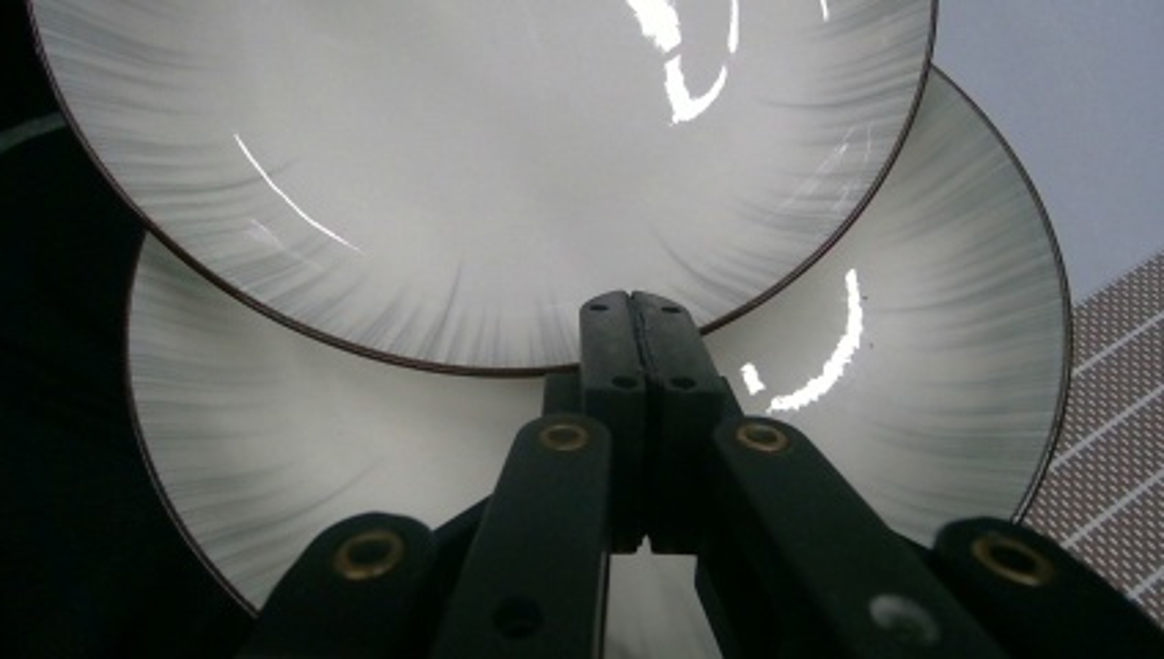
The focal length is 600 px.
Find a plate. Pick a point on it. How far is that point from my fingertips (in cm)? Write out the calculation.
Where the fingertips would meet: pixel (628, 364), depth ≈ 11.2 cm
Plate: pixel (426, 168), depth ≈ 16.3 cm
Forward = object depth - fingertip depth = 16.3 - 11.2 = 5.1 cm
Right of the fingertips ≈ -5.1 cm
Down from the fingertips ≈ -5.0 cm
Distance = √(forward² + right² + down²) = √(5.1² + (-5.1)² + (-5.0)²) = 8.8 cm
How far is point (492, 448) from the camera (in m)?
0.13
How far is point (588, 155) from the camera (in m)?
0.17
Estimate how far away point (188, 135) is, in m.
0.13
